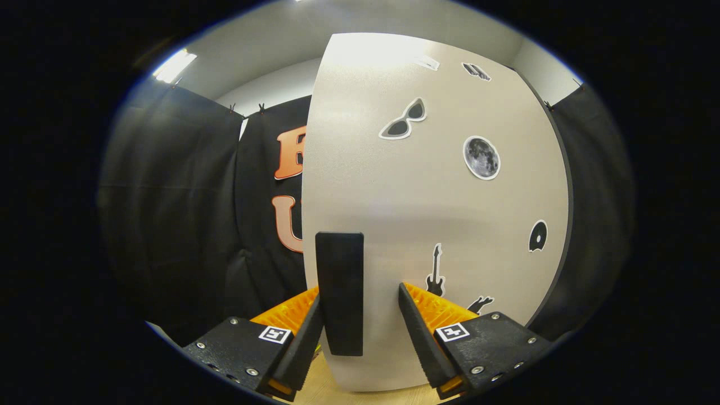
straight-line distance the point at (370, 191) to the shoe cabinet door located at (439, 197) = 56 mm
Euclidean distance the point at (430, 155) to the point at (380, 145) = 43 mm
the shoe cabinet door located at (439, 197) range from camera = 142 mm
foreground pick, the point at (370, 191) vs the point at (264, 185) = the point at (370, 191)
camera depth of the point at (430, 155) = 142 mm
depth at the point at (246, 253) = 755 mm
